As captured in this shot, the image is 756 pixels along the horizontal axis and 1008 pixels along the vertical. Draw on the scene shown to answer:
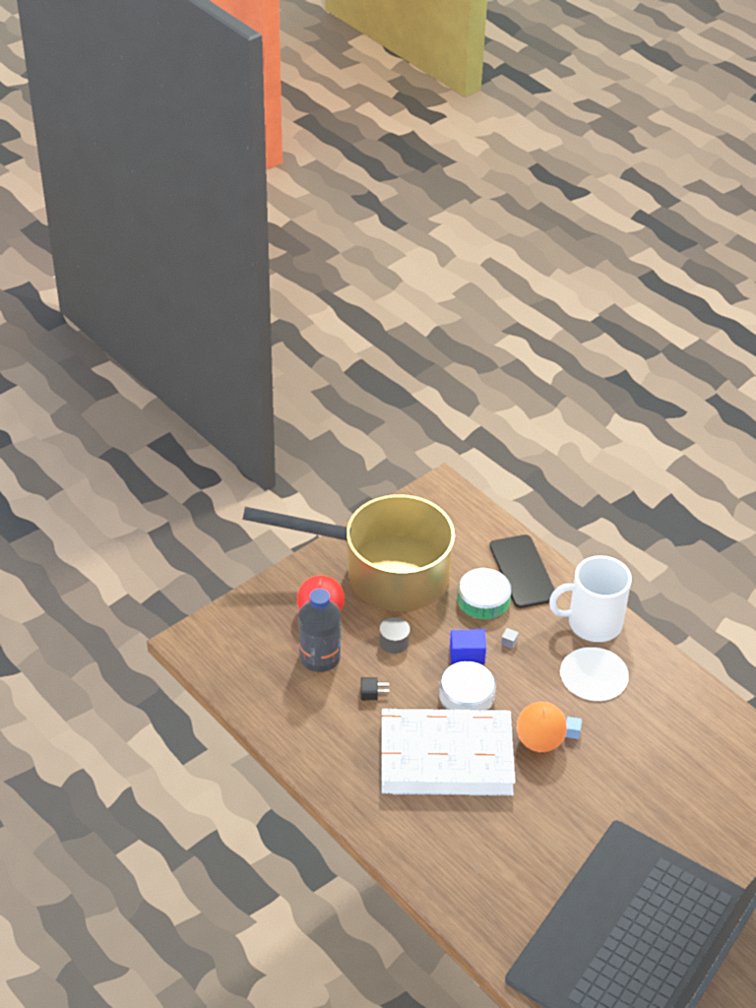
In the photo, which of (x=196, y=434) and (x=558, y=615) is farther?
(x=196, y=434)

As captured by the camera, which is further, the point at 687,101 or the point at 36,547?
the point at 687,101

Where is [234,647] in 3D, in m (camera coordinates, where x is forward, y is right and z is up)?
(2.737, -0.223, -0.223)

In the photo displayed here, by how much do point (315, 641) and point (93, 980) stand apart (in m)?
0.877

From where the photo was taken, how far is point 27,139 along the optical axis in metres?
4.937

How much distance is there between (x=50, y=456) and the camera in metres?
4.037

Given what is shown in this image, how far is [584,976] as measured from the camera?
233.3 cm

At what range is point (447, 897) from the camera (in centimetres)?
242.9

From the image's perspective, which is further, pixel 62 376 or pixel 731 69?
pixel 731 69

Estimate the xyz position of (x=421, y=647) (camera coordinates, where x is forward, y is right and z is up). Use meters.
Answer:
(2.745, 0.068, -0.224)

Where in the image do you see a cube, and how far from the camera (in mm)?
[509,638], 2736 mm

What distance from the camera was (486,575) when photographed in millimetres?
2807

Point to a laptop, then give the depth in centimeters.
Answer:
[633,929], 238.4 centimeters

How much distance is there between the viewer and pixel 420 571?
2.734m

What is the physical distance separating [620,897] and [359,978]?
840 mm

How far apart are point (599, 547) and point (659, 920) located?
155.1 centimetres

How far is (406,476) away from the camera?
13.164 ft

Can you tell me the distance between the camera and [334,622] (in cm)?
264.2

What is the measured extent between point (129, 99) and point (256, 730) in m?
1.559
